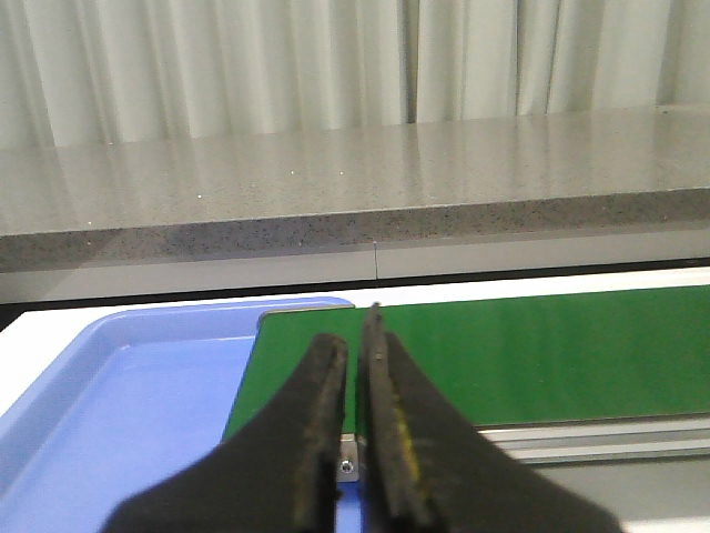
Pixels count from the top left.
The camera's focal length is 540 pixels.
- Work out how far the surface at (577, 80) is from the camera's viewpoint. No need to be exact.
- About 1142 millimetres from the camera.
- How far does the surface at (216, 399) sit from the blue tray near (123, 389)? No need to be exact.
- Estimated: 89 millimetres.
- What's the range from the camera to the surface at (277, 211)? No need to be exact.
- Somewhere near 621 millimetres.
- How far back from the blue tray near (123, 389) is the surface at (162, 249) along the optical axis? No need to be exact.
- 140 millimetres.
